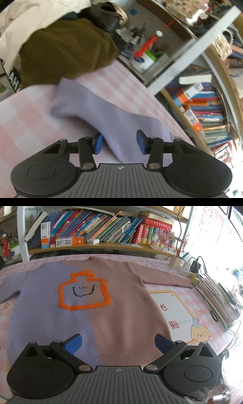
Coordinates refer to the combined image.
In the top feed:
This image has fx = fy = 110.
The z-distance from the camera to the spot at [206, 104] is 17.4 in.
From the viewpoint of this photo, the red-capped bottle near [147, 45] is 14.8 in away.
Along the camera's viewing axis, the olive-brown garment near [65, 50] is 6.1 in out.
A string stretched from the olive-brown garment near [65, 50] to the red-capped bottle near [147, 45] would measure 12.5 in.
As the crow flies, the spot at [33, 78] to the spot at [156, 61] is 17.7 in.
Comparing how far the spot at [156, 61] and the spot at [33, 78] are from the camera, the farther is the spot at [156, 61].
